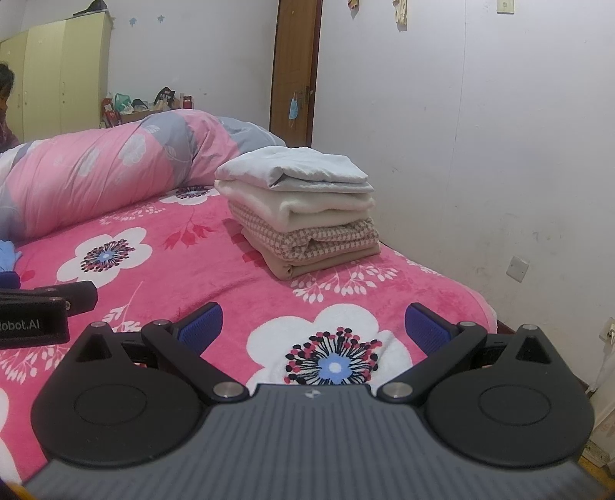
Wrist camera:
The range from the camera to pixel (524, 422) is 3.7 cm.
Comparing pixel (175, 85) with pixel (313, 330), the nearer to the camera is pixel (313, 330).
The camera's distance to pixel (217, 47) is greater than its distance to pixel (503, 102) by 126.0 cm.
